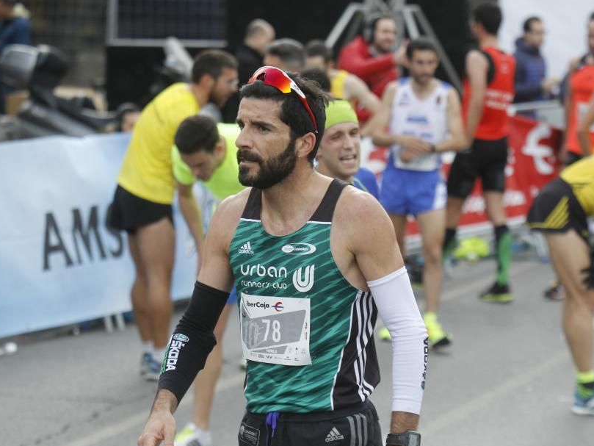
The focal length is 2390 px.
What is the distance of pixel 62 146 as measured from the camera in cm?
1746

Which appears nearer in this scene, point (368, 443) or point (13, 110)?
point (368, 443)

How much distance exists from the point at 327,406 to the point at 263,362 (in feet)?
0.89

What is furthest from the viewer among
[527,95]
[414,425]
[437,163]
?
[527,95]

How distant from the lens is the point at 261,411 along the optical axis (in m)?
6.96

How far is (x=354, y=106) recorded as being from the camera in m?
18.1

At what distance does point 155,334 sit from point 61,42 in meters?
31.5

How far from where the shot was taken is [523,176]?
24481 millimetres

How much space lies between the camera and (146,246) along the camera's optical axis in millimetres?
14589

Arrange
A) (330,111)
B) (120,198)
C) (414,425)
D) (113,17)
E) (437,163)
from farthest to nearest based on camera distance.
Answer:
(113,17) > (437,163) > (120,198) > (330,111) > (414,425)

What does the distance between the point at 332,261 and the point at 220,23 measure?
26306 mm

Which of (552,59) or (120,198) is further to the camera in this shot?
(552,59)

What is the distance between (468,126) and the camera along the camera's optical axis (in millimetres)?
18978

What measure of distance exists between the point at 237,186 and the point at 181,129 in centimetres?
53

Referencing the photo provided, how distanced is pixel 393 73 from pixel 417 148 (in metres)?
4.81

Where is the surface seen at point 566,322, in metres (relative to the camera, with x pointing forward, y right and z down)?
(13.60, 1.53, 0.57)

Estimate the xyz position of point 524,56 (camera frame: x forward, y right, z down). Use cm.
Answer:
(2735, 260, -190)

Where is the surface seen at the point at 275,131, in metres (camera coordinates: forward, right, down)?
(6.68, -0.06, -0.25)

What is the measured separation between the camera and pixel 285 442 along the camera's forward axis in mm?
6849

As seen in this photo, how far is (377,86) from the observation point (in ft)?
71.6

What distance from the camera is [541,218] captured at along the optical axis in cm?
1329

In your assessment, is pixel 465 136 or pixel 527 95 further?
pixel 527 95

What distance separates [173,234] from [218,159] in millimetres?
2675
